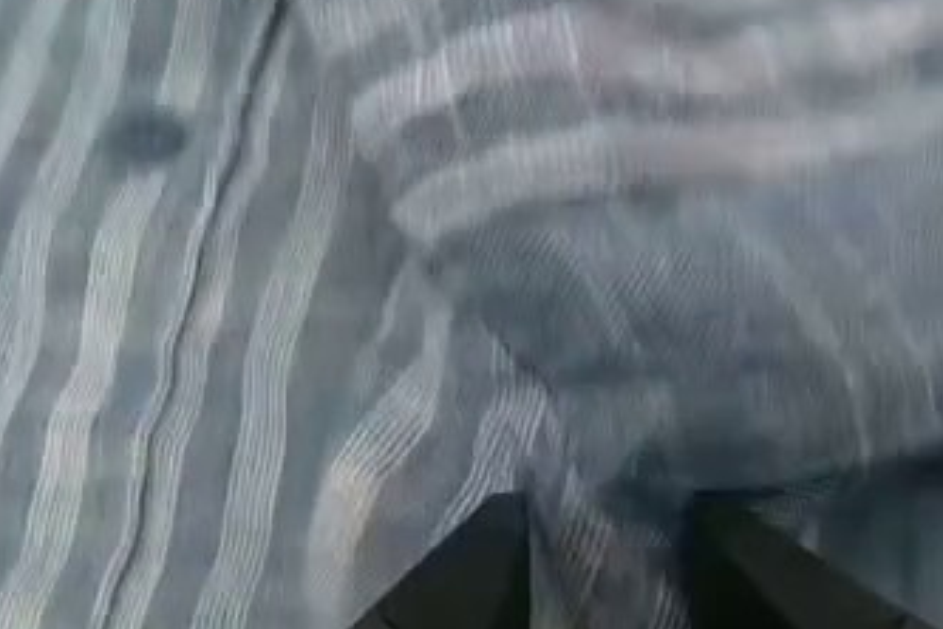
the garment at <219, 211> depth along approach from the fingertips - 6.2 centimeters
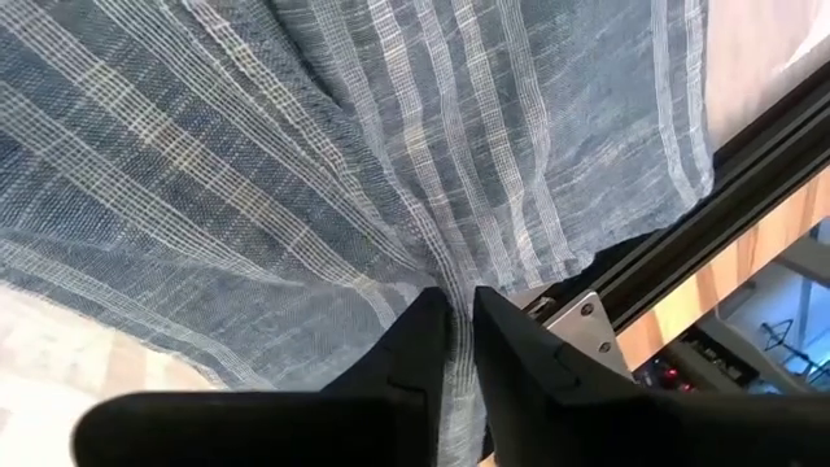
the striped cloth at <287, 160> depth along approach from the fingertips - 4.4 centimeters
